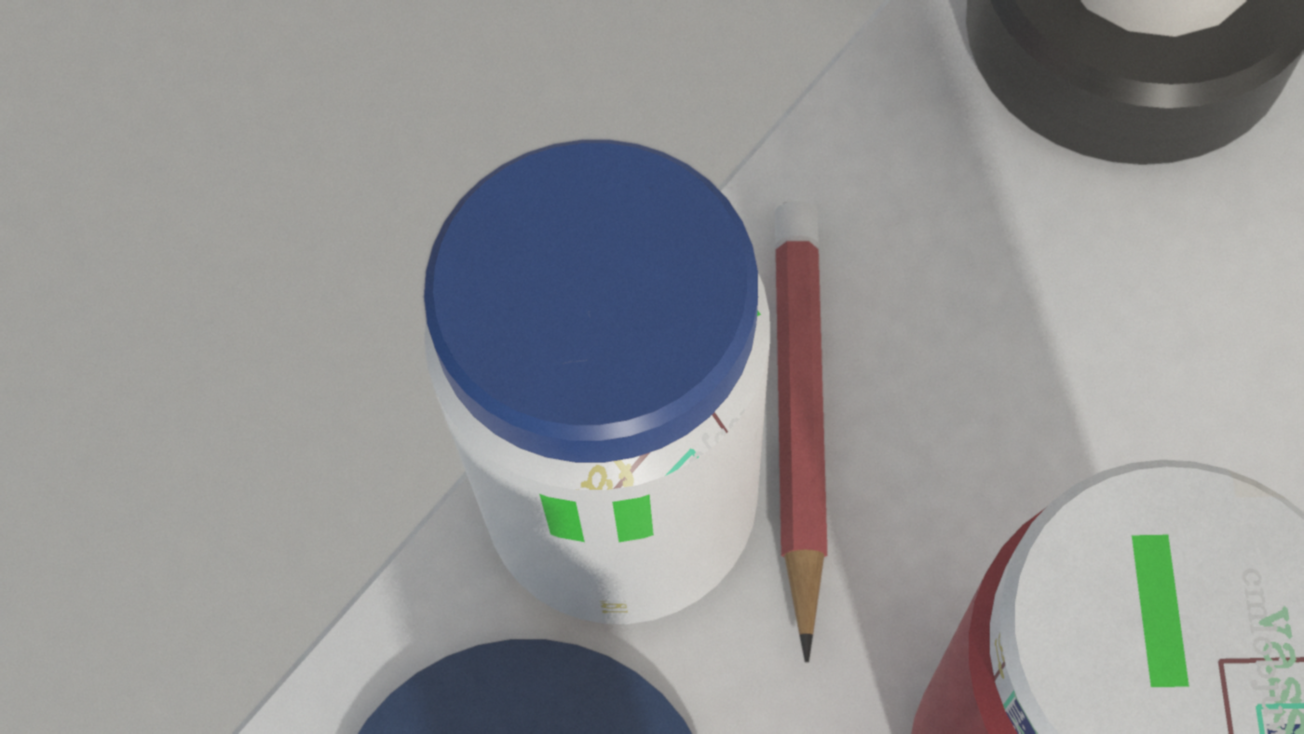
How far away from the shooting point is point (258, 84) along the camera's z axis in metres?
1.502

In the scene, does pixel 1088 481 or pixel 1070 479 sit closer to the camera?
pixel 1088 481

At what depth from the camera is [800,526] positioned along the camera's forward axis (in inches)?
15.56

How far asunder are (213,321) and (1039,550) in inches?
47.75

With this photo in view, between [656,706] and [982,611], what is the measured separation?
0.375 ft

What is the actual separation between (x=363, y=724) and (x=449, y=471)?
3.188 ft

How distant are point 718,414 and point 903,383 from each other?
12.1 centimetres

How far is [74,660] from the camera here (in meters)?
1.302

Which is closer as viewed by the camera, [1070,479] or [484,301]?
[484,301]

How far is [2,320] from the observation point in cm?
141.8

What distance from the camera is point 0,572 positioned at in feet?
4.370

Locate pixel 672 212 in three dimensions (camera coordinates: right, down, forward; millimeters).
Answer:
(4, -27, 306)

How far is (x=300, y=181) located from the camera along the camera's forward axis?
1.462m

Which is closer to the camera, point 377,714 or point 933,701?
point 933,701

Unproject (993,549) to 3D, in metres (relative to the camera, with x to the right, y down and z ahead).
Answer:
(0.080, 0.043, 0.402)

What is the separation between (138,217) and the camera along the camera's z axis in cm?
145.3

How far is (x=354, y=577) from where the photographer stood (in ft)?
4.336
